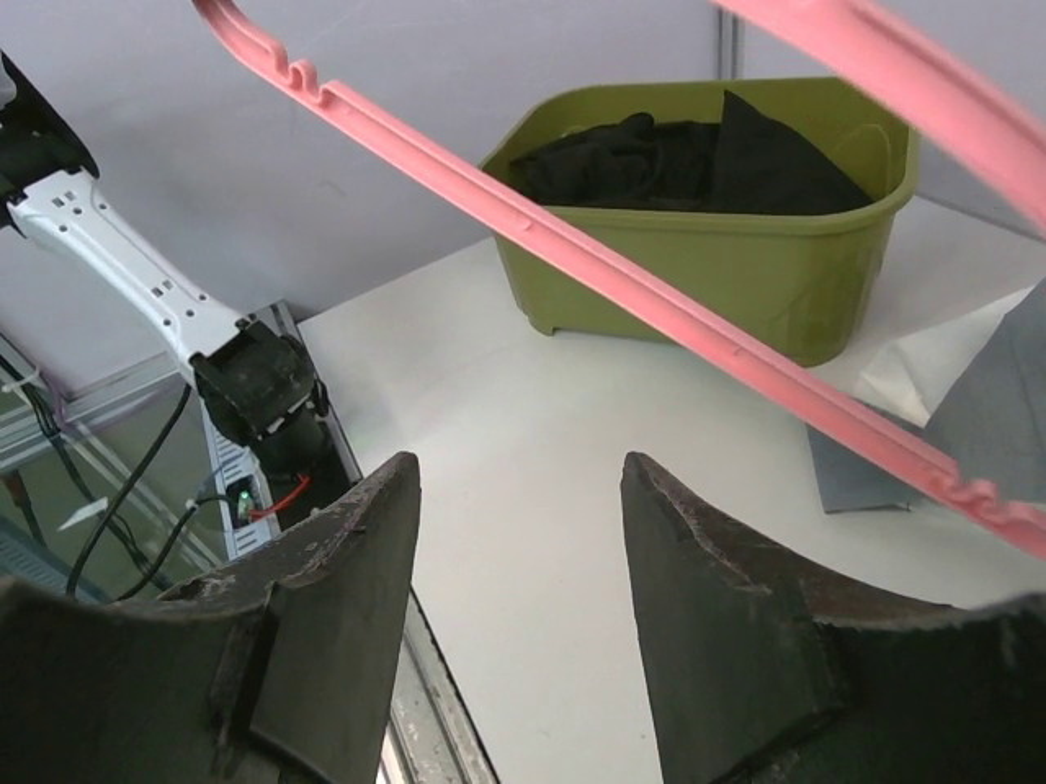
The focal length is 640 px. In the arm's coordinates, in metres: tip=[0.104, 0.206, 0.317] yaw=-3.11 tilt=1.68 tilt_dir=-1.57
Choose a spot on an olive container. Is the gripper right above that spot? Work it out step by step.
Olive container: at (736, 286)
Where the gripper would land: below the image
Error right in the image ≈ 0.137 m
Error up in the image ≈ 0.341 m
Image right, in the arm's axes = (cos(yaw), sin(yaw)) = (cos(-3.11), sin(-3.11)) = (-1.000, -0.032)
Image up, in the arm's axes = (-sin(yaw), cos(yaw)) = (0.032, -1.000)
Move = error right × image right + error up × image up = 0.137 × (-1.000, -0.032) + 0.341 × (0.032, -1.000) = (-0.126, -0.345) m
Goal = tip + move = (0.104, 0.206) + (-0.126, -0.345) = (-0.022, -0.139) m
Length of the move = √((-0.126)² + (-0.345)²) = 0.367 m
Lined up (within 0.02 m)? 0.367 ≥ 0.02, so no
